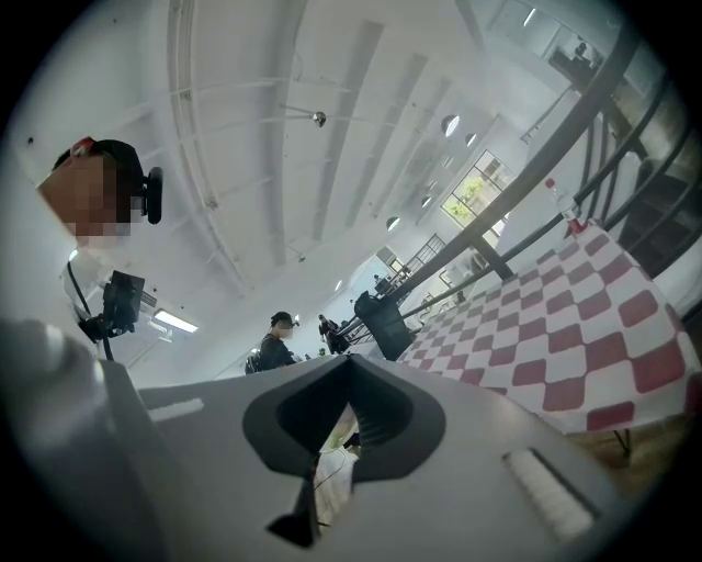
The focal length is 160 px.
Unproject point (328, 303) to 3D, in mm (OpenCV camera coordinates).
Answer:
(-777, 985, 5764)

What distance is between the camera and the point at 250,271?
12.672ft

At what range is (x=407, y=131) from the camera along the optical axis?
3501 mm

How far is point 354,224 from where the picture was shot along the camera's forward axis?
5683 mm

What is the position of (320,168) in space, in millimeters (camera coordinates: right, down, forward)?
(-657, -2376, 3276)

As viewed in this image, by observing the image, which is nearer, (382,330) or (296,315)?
(382,330)

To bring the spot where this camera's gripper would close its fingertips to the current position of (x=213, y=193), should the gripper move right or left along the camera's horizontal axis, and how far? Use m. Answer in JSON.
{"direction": "left", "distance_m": 1.861}

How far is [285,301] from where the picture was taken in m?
4.898

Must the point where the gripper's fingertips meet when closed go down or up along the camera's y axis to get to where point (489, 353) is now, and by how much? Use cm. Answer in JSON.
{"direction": "down", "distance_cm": 18.4}

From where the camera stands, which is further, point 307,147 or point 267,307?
point 267,307

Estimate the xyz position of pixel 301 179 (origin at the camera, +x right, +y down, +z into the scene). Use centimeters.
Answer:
(-103.0, -200.6, 310.3)

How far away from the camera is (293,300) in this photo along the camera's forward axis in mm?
5043

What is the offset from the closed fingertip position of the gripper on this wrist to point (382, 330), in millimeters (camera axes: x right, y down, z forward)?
(283, 428, 1279)

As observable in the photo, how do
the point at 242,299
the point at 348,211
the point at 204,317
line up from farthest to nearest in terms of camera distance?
the point at 348,211 > the point at 242,299 > the point at 204,317

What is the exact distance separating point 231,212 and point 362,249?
422.3cm

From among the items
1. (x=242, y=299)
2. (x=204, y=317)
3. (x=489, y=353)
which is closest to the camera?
(x=489, y=353)

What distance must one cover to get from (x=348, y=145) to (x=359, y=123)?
52.9cm

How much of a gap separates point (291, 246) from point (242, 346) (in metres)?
3.383

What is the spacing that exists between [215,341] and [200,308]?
1.366 metres

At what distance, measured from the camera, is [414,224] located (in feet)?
21.149

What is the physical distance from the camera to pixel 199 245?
223.1 centimetres

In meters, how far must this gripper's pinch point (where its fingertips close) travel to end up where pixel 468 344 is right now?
0.642

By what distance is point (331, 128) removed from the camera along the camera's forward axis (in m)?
2.649

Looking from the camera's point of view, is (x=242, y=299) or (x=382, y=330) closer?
(x=382, y=330)

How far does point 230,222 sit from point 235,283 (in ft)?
5.127

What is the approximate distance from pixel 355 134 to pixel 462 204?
187.38 inches

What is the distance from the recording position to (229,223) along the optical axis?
8.407 feet
